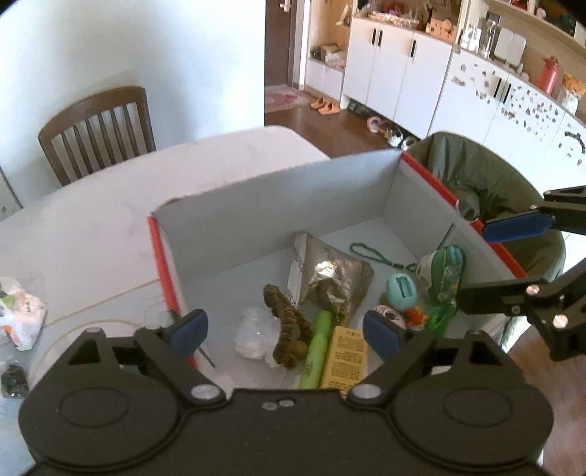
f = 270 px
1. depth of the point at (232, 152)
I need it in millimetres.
It's roughly 457 millimetres from the lens.
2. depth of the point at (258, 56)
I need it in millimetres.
It's roughly 998 millimetres from the lens.
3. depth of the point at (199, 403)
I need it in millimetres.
It's roughly 55 millimetres from the lens.
